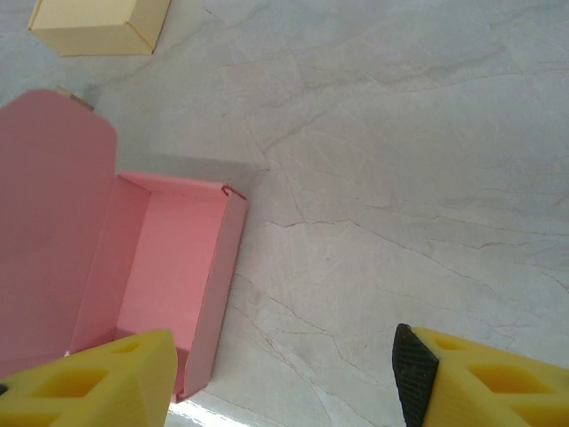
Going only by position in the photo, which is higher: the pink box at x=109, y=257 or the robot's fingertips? In the photo, the pink box at x=109, y=257 appears higher than the robot's fingertips.
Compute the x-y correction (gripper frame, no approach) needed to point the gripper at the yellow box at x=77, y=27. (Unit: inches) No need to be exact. Aligning the claw with the yellow box at x=77, y=27 in the gripper's own frame takes 9 inches to the left and 4 inches up.
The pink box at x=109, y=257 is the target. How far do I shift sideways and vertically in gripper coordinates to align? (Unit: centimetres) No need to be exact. Aligning the claw with the pink box at x=109, y=257 in the tool frame takes 14 centimetres to the left and 9 centimetres down.
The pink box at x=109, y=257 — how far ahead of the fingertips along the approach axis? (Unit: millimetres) 175 millimetres from the fingertips.
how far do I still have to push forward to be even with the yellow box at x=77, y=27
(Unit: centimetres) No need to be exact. 35 centimetres in the pointing direction.
